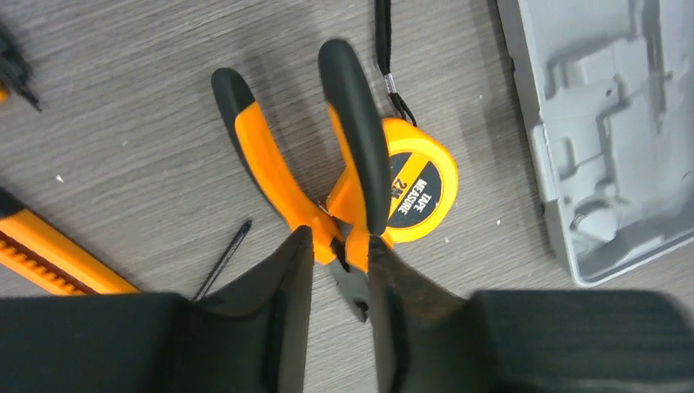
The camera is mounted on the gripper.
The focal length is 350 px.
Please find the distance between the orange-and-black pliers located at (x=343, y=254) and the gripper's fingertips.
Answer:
3.1 cm
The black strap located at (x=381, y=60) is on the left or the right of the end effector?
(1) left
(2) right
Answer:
2
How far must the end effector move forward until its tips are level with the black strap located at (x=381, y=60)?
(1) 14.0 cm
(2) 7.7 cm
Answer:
2
